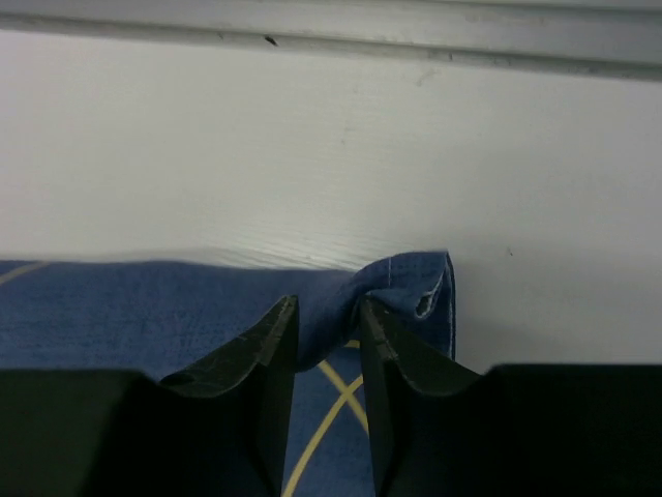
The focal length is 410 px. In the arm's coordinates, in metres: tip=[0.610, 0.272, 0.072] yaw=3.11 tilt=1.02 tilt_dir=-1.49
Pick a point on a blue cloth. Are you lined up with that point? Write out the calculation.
Blue cloth: pixel (148, 316)
Spot straight below the gripper: (332, 304)
Error right in the picture ~ -0.105 m
Error up in the picture ~ -0.005 m
Picture right, in the arm's axes = (cos(yaw), sin(yaw)) = (cos(3.11), sin(3.11)) = (-1.000, 0.032)
Picture up, in the arm's axes = (-sin(yaw), cos(yaw)) = (-0.032, -1.000)
Move = error right * picture right + error up * picture up = -0.105 * (-1.000, 0.032) + (-0.005) * (-0.032, -1.000) = (0.105, 0.002) m
New position = tip + move = (0.610, 0.272) + (0.105, 0.002) = (0.715, 0.274) m
Distance to move = sqrt(0.105**2 + 0.002**2) = 0.105 m
Lined up (within 0.02 m)? 0.105 >= 0.02, so no
